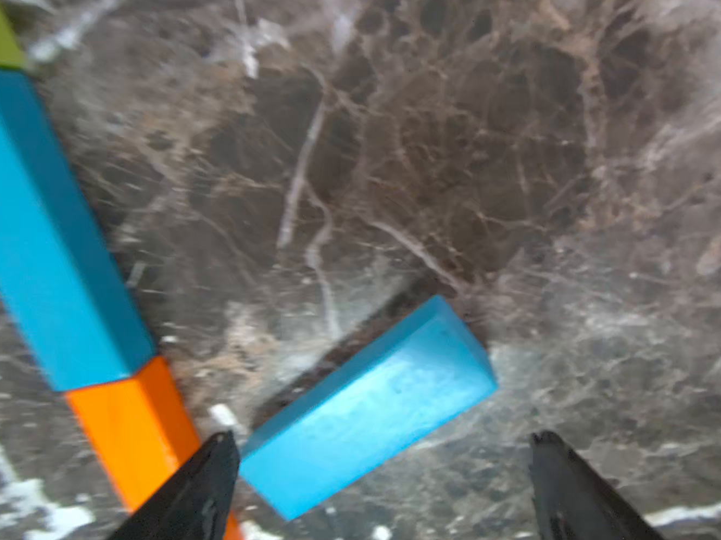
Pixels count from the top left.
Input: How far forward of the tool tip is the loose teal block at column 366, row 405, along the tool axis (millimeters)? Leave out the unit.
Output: 17
